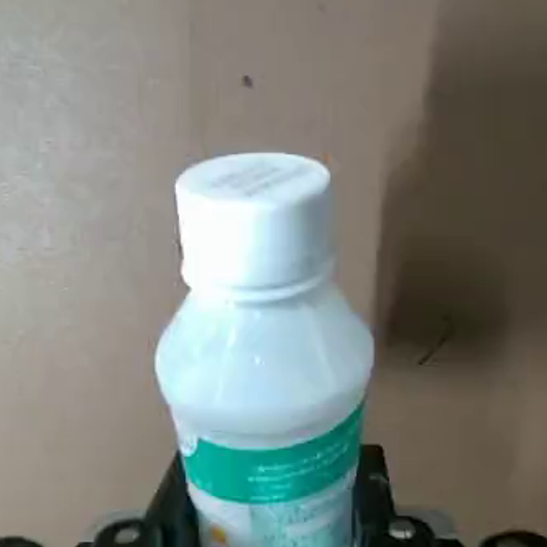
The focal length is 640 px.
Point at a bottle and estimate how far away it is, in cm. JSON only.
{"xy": [263, 352], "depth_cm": 11.1}
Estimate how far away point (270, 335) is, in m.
0.112
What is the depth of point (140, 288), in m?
0.206
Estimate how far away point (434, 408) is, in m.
0.209
